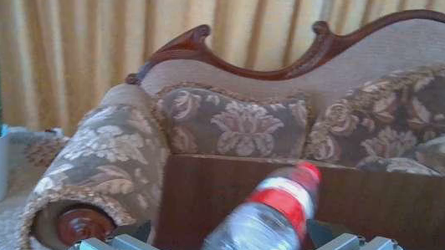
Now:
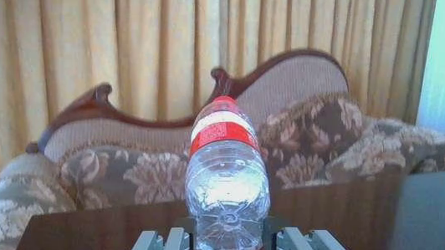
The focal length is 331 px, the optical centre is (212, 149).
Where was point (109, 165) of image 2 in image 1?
[200, 107]
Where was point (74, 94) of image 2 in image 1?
[170, 29]
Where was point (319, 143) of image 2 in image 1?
[417, 119]
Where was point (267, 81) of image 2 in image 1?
[372, 43]
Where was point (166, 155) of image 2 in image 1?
[254, 106]
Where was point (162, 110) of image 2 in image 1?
[253, 59]
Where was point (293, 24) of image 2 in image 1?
out of view
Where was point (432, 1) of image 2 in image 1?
out of view
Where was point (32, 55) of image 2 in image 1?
out of view
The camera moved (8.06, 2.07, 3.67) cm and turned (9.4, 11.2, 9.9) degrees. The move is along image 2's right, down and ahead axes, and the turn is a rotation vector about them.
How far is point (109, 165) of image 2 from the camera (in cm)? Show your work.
In image 1: (200, 107)
Lens distortion: small
Corrected for the turn = (200, 107) rotated by (-9.4, -11.2, -9.9) degrees = (132, 169)
Shift in x = 132 - 109 = 23 px
Pixels from centre = 132 - 212 = -80 px
Depth = (focal length * move right - pixels from centre * move ahead) / shift = (331 * 8.06 - (-80) * 3.67) / 23 = (2667.86 - (-293.6)) / 23 = 2961.46 / 23 = 128.8 cm
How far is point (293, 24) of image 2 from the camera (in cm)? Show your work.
In image 1: out of view, so can't triangulate
Depth by eye ~ 231.3 cm
